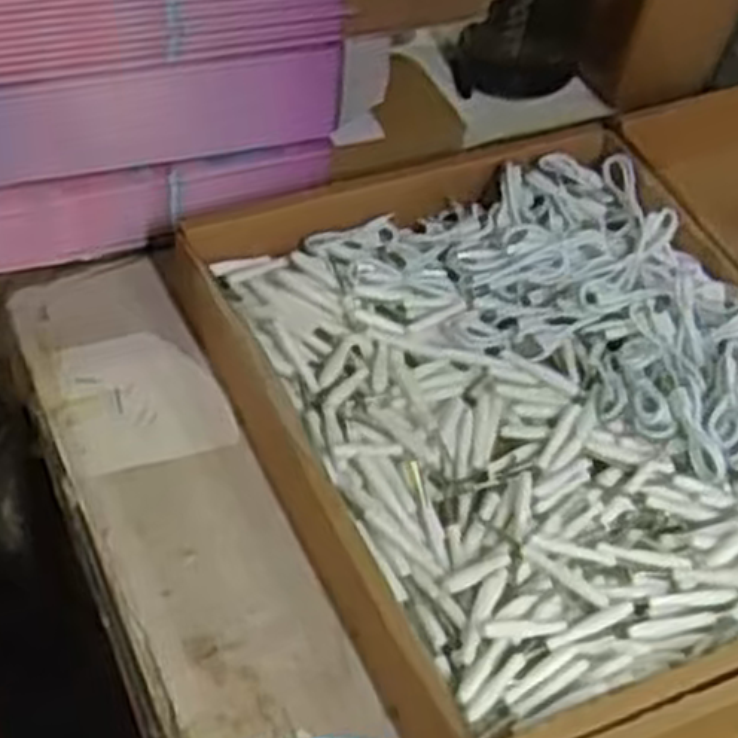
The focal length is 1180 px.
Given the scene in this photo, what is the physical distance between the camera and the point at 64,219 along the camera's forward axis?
0.762 metres

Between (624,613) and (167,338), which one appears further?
(167,338)

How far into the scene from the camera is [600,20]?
3.176 ft

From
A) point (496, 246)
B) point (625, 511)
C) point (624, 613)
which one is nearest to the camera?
point (624, 613)

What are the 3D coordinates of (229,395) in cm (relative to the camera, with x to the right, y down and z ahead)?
(-8.7, 1.6, 73.6)

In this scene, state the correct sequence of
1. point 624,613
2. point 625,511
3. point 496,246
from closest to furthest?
point 624,613, point 625,511, point 496,246

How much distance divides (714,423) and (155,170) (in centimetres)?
38.5

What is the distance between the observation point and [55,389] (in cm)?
72.5

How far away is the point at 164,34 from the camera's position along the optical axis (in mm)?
702

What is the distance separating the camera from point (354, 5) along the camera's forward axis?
2.449ft

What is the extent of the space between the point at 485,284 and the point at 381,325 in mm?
83

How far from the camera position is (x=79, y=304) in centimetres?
76.6

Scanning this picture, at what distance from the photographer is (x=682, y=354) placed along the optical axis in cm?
77.4

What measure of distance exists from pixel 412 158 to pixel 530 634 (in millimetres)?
369

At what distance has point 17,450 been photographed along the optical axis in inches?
43.77

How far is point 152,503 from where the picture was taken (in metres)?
0.685

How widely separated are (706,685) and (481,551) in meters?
0.131

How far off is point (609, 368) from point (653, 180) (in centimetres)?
16.3

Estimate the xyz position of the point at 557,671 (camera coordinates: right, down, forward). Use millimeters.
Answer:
(94, 153, 634)

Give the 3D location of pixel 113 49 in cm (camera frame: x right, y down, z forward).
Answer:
(-15.4, -19.4, 69.4)

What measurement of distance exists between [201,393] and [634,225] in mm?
328

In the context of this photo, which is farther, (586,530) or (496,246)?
(496,246)
